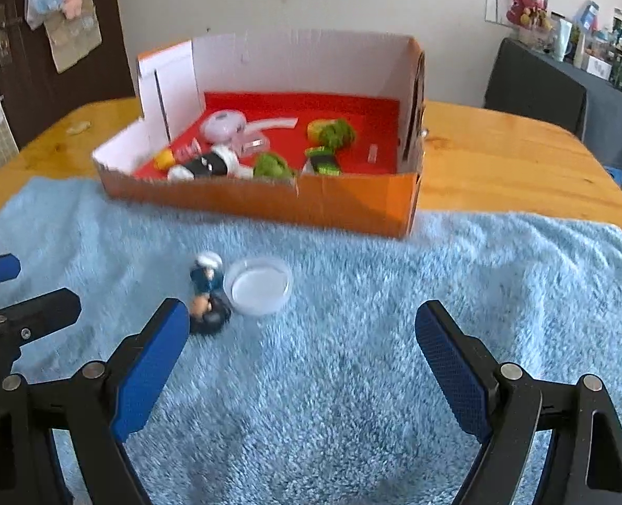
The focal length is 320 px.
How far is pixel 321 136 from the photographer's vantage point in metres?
0.292

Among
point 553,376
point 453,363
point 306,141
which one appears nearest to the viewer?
point 453,363

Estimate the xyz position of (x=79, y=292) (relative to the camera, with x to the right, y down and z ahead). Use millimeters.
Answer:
(-172, 34, 194)

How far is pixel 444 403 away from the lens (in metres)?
0.137

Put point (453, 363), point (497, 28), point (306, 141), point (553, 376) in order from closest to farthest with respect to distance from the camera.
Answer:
point (453, 363)
point (553, 376)
point (306, 141)
point (497, 28)

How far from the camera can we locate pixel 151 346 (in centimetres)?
7.9

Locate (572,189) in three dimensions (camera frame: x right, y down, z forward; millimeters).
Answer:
(252, -53, 229)

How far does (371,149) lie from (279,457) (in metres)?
0.268

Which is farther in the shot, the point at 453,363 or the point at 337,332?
the point at 337,332

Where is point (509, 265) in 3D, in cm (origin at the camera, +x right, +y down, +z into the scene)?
(12.9, 1.1, 18.1)

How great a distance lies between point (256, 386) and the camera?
5.87 inches

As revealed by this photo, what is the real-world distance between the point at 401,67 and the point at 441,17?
856mm

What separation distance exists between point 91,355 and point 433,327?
182 millimetres

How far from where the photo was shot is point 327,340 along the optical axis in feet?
0.544

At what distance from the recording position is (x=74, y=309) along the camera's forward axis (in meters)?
0.139

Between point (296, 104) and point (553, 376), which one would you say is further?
point (296, 104)

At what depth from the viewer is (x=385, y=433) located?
0.133 meters

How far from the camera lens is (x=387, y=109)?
339mm

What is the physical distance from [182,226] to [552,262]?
27.0cm

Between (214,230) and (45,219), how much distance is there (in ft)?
0.692

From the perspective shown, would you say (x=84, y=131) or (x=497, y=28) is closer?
(x=84, y=131)

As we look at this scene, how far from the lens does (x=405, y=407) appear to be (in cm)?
14.0

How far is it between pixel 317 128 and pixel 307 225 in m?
0.133
